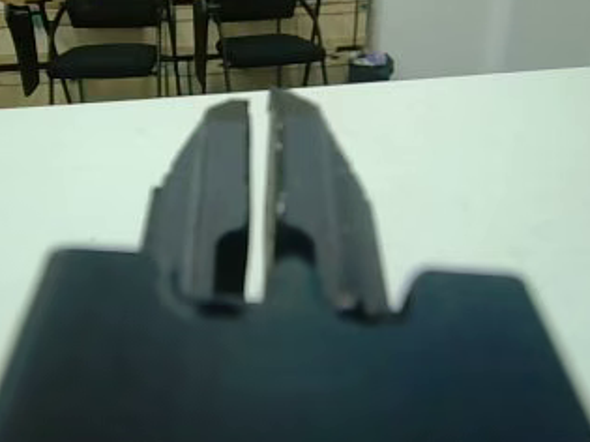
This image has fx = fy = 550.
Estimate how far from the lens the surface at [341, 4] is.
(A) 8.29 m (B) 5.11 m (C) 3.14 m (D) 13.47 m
(C) 3.14 m
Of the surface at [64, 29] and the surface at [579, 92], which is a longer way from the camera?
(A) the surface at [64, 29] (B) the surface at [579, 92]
(A) the surface at [64, 29]
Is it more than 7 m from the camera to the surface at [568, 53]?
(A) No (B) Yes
(A) No
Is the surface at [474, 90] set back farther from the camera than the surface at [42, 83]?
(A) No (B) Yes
(A) No
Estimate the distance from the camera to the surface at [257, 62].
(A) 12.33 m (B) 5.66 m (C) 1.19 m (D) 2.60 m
(D) 2.60 m
